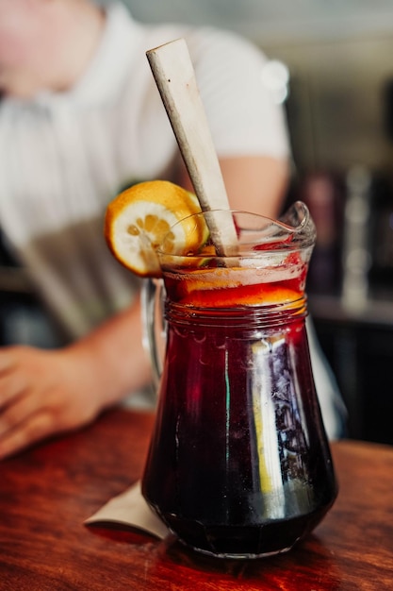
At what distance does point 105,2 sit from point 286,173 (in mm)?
1620

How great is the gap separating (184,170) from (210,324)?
2.41 feet

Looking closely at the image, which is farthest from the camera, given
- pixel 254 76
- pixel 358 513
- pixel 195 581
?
pixel 254 76

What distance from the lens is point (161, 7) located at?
7.91 ft

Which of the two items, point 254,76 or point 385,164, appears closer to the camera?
point 254,76

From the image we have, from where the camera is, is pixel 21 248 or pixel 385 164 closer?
pixel 21 248

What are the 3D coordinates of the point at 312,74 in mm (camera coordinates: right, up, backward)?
(448, 853, -2629)

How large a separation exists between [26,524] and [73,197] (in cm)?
83

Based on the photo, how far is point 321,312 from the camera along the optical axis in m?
2.14

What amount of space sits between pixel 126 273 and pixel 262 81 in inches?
17.9

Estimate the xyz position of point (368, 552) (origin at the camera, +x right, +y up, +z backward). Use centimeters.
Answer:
(14, -21, -57)

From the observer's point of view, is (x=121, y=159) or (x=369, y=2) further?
(x=369, y=2)

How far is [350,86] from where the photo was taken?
257cm

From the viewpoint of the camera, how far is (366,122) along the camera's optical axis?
257 cm

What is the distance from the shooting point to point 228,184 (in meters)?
1.12

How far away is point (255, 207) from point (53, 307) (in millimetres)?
552

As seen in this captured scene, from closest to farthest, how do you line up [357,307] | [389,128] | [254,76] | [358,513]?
[358,513] < [254,76] < [357,307] < [389,128]

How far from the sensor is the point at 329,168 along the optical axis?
8.84 feet

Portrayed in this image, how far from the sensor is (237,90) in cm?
120

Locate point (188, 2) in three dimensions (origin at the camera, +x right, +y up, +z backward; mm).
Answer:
(-26, 1012, -2355)

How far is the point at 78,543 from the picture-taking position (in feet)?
1.97

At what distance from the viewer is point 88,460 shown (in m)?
0.79

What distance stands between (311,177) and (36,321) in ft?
4.09
